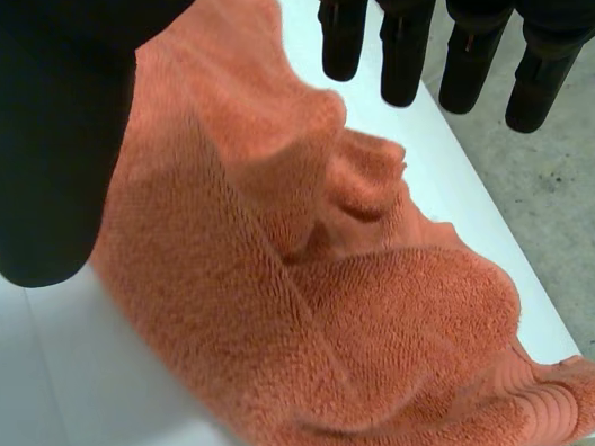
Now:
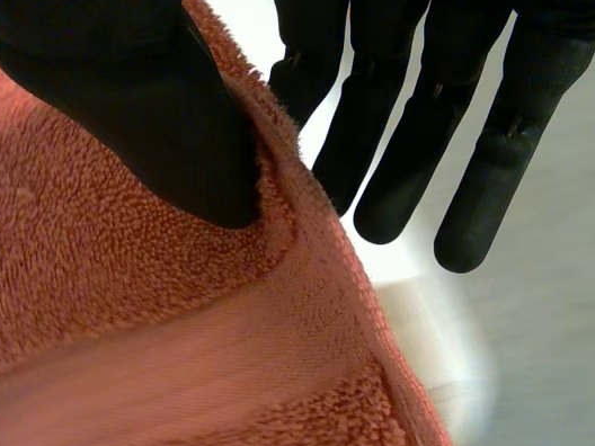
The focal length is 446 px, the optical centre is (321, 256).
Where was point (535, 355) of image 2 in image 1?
out of view
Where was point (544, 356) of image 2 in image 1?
out of view
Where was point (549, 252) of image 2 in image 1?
out of view
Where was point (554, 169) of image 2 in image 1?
out of view
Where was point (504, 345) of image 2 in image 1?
out of view
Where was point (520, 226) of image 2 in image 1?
out of view
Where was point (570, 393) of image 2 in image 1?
out of view
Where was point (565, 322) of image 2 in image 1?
out of view
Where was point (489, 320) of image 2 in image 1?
out of view
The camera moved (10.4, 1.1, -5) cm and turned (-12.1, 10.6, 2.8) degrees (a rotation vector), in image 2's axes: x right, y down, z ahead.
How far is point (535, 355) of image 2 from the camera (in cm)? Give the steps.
In image 1: out of view, so can't triangulate
Estimated depth ≈ 46.6 cm
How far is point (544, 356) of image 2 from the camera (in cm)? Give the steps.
In image 1: out of view, so can't triangulate
Estimated depth ≈ 46.2 cm
